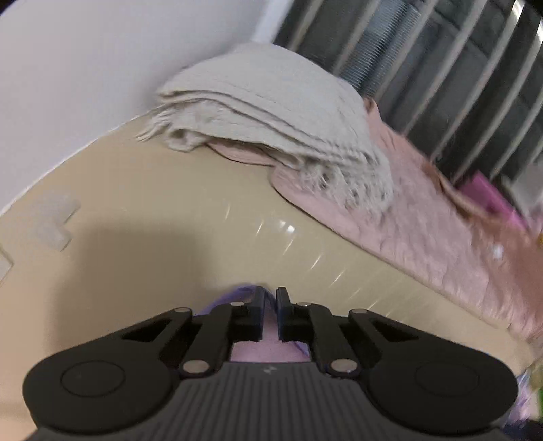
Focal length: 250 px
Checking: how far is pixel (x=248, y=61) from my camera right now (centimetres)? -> ~30.9 centimeters
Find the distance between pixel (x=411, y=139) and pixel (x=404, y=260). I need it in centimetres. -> ~57.9 centimeters
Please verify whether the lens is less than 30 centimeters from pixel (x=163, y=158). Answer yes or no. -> yes
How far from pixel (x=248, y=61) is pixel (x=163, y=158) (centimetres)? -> ~19.4 centimeters
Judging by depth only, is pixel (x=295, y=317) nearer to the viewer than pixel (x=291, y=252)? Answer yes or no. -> yes
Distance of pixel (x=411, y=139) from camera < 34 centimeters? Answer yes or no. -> no
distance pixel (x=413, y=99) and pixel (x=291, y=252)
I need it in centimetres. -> ~68.1 centimeters
